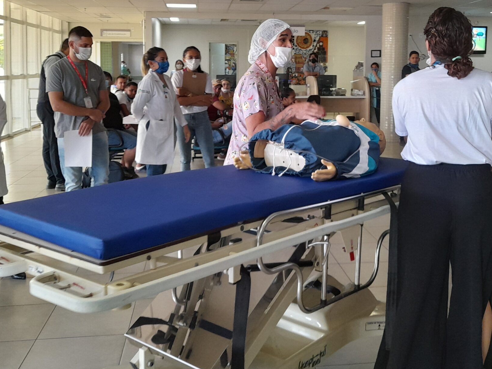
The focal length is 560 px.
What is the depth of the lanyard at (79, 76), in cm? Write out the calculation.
Edge pixels: (67, 55), (88, 95)
Real size: about 35.2 cm
Size in pixels = sqrt((88 - 67)^2 + (95 - 55)^2) = 45 px
Depth = focal length * real size / size in pixels = 560 * 35.2 / 45 = 438.0 cm
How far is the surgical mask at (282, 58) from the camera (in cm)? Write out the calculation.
Edge pixels: (270, 56), (291, 56)
Real size: about 10.9 cm
Size in pixels = 291 - 270 = 21 px
Depth = focal length * real size / size in pixels = 560 * 10.9 / 21 = 290.7 cm
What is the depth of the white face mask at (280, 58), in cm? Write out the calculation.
Edge pixels: (270, 56), (291, 56)
Real size: about 10.9 cm
Size in pixels = 291 - 270 = 21 px
Depth = focal length * real size / size in pixels = 560 * 10.9 / 21 = 290.7 cm
